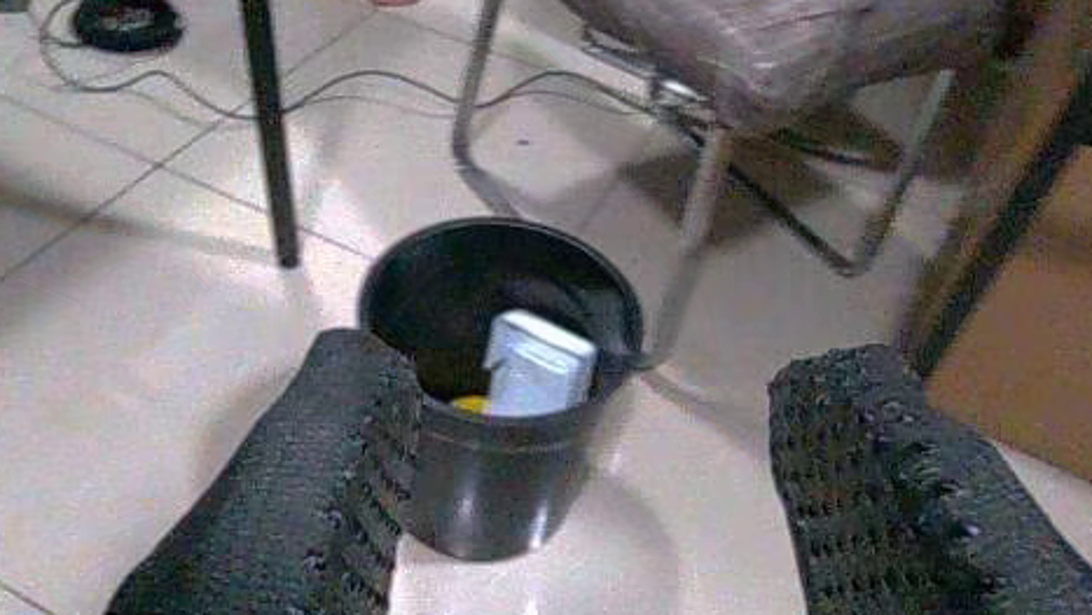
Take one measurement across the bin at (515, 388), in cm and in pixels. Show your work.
Actual span ≈ 31.8 cm
Endpoints: (479, 218), (548, 538)
Apparent span = sqrt((548 - 479)^2 + (538 - 218)^2) = 327 px
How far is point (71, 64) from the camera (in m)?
1.462
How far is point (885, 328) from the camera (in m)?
1.222
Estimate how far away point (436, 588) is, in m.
0.914
